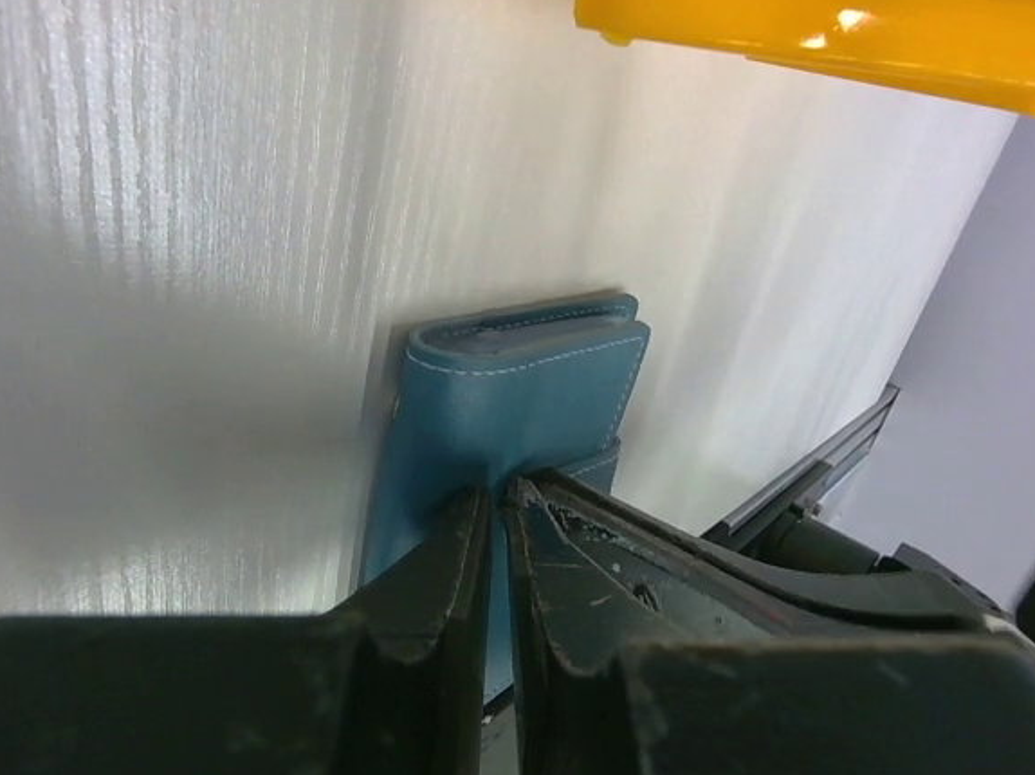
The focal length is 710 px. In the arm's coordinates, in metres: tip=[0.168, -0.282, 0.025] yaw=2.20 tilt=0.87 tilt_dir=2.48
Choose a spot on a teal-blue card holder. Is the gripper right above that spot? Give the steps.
Teal-blue card holder: at (518, 399)
Where the gripper would land: (437, 463)
Error right in the image ≈ 0.011 m
Error up in the image ≈ 0.018 m
Image right, in the arm's axes = (cos(yaw), sin(yaw)) = (cos(2.20), sin(2.20)) = (-0.589, 0.808)
Image up, in the arm's axes = (-sin(yaw), cos(yaw)) = (-0.808, -0.589)
Move = error right * image right + error up * image up = 0.011 * (-0.589, 0.808) + 0.018 * (-0.808, -0.589) = (-0.021, -0.002) m
Goal = tip + move = (0.168, -0.282) + (-0.021, -0.002) = (0.147, -0.284) m
Distance to move = sqrt((-0.021)^2 + (-0.002)^2) = 0.021 m
Lined up (within 0.02 m)? 0.021 >= 0.02, so no
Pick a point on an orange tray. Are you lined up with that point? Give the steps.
Orange tray: at (842, 29)
Where the gripper would land: (437, 463)
Error right in the image ≈ 0.025 m
Error up in the image ≈ 0.089 m
Image right, in the arm's axes = (cos(yaw), sin(yaw)) = (cos(2.20), sin(2.20)) = (-0.589, 0.808)
Image up, in the arm's axes = (-sin(yaw), cos(yaw)) = (-0.808, -0.589)
Move = error right * image right + error up * image up = 0.025 * (-0.589, 0.808) + 0.089 * (-0.808, -0.589) = (-0.087, -0.032) m
Goal = tip + move = (0.168, -0.282) + (-0.087, -0.032) = (0.081, -0.314) m
Distance to move = sqrt((-0.087)^2 + (-0.032)^2) = 0.093 m
Lined up (within 0.02 m)? 0.093 >= 0.02, so no
